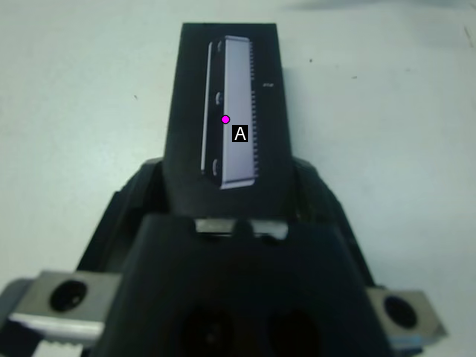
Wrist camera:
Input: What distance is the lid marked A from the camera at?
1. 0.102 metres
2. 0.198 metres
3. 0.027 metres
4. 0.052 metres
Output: 1
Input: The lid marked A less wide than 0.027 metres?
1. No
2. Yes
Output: 1
